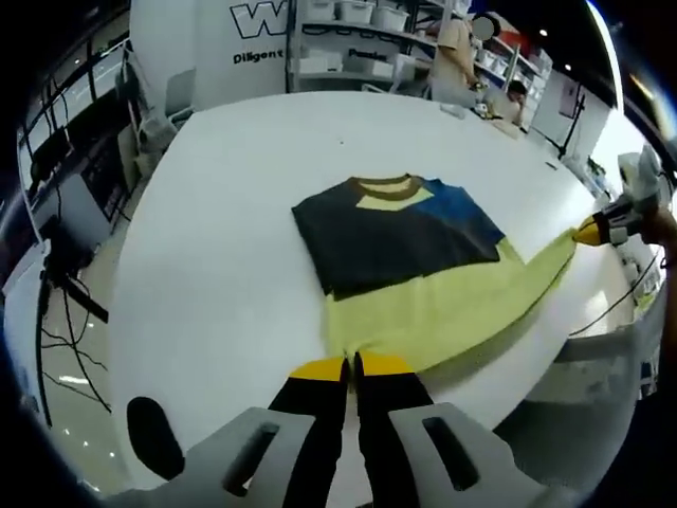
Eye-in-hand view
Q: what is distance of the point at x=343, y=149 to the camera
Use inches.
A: 18.1 inches
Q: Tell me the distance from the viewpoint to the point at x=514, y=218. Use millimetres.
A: 388 millimetres
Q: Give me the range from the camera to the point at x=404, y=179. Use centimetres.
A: 40.2 centimetres
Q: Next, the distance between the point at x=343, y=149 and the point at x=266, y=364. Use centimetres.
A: 43.7 centimetres
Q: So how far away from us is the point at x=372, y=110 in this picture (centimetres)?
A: 68.2 centimetres
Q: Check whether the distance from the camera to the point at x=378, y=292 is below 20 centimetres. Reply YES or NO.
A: NO
